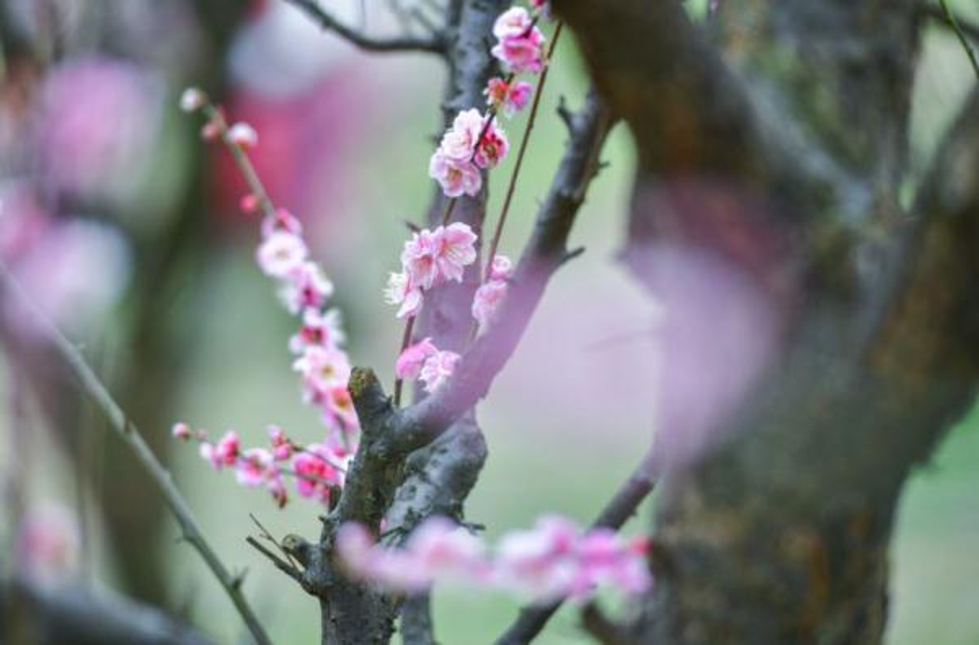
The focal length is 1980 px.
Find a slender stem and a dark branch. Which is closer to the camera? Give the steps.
Slender stem: pixel (519, 157), depth: about 94.6 cm
Dark branch: pixel (521, 289), depth: about 80.7 cm
Depths: 80.7 < 94.6
Closer: dark branch
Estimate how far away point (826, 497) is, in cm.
73.7
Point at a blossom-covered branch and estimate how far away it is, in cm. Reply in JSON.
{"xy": [305, 343], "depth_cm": 116.5}
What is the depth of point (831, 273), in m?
0.745
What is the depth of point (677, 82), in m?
0.726
